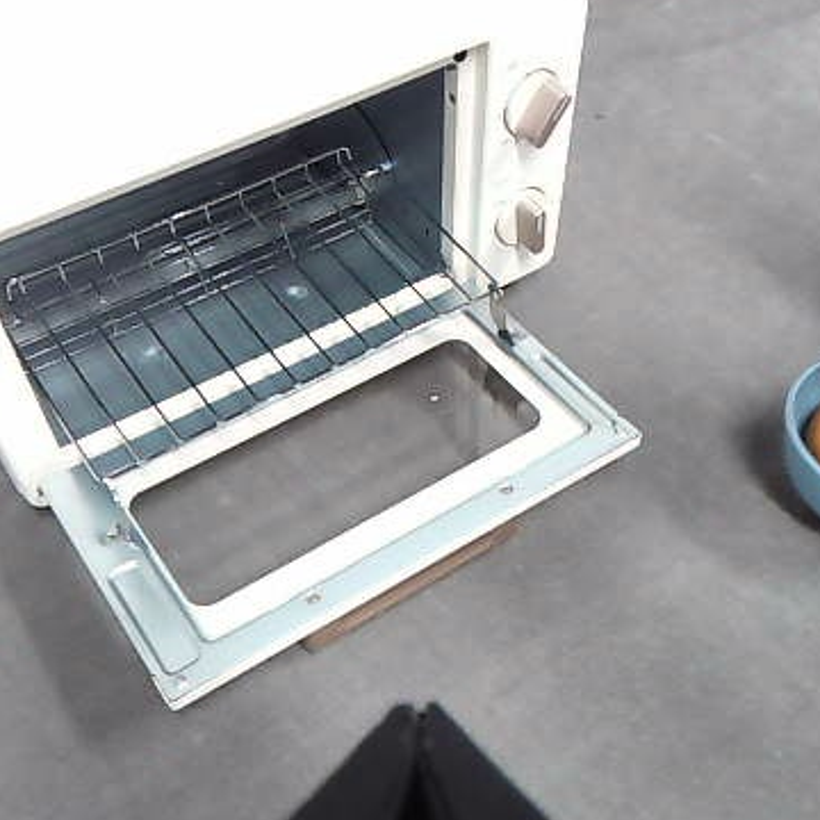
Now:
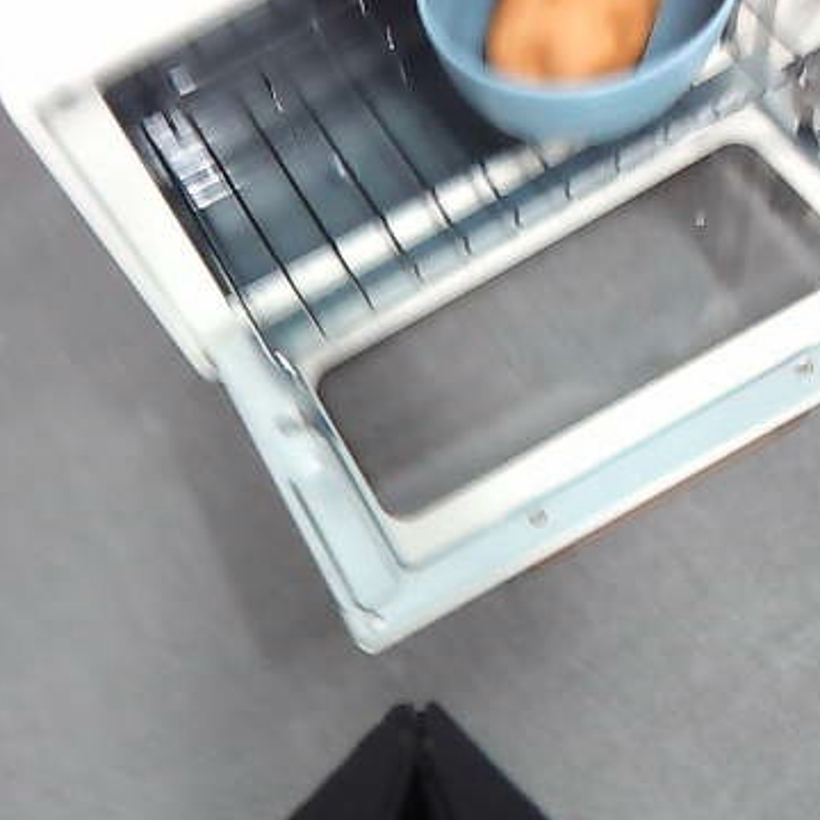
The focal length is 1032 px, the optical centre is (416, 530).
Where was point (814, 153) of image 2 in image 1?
[510, 348]
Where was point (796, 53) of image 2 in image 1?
[494, 280]
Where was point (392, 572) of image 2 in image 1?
[195, 645]
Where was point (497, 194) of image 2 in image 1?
[279, 370]
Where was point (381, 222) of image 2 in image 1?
[192, 385]
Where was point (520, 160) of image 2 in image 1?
[296, 346]
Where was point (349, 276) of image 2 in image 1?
[165, 422]
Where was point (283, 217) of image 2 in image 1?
[111, 381]
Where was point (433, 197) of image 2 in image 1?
[229, 369]
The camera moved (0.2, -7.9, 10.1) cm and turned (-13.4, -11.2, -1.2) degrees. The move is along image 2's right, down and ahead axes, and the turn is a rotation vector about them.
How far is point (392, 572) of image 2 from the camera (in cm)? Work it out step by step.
In image 1: (195, 645)
Lens distortion: small
Without the rotation = (195, 645) rotated by (13.4, 11.2, 1.2) degrees = (401, 399)
Parallax in y = 399 - 572 = -173 px
Pixels from centre = 399 - 530 = -131 px
Depth = (focal length × move down - pixels from centre × move ahead) / parallax = (1032 × (-7.9) - (-131) × 10.1) / (-173) = (-8152.8 - (-1323.1)) / (-173) = -6829.7 / (-173) = 39.5 cm
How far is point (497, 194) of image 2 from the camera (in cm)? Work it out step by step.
In image 1: (279, 370)
Lens distortion: small
Without the rotation = (279, 370) rotated by (13.4, 11.2, 1.2) degrees = (486, 109)
Parallax in y = 109 - 194 = -85 px
Pixels from centre = 109 - 530 = -421 px
Depth = (focal length × move down - pixels from centre × move ahead) / parallax = (1032 × (-7.9) - (-421) × 10.1) / (-85) = (-8152.8 - (-4252.1)) / (-85) = -3900.7 / (-85) = 45.9 cm
